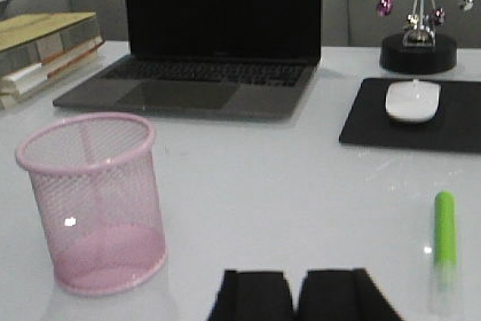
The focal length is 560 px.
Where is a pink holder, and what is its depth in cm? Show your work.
Location: (69, 156)
Opposite edges: (76, 117), (132, 287)
Size in pixels = sqrt((132 - 76)^2 + (287 - 117)^2) = 179 px
Real size ≈ 13.0 cm
Depth = focal length * real size / size in pixels = 560 * 13.0 / 179 = 40.7 cm
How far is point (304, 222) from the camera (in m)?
0.459
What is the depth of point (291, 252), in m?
0.425
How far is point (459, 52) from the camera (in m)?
0.848
